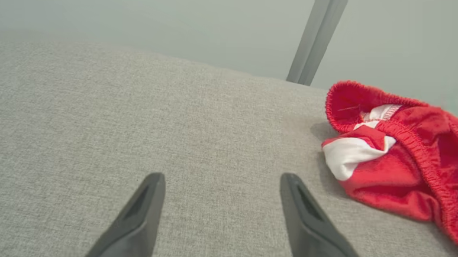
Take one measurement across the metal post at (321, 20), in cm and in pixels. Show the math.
Physical span ~ 6.9 cm
Edge pixels: (309, 16), (337, 26)
Apparent span = sqrt((337 - 309)**2 + (26 - 16)**2) = 30 px
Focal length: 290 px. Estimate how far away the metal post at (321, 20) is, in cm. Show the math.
Distance from the camera = focal length * physical span / apparent span = 290 * 6.9 / 30 = 66.7 cm
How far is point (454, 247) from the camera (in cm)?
21.2
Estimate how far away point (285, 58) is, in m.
0.693
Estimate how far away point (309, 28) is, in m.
0.648
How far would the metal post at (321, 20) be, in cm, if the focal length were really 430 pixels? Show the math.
Distance from the camera = focal length * physical span / apparent span = 430 * 6.9 / 30 = 98.9 cm
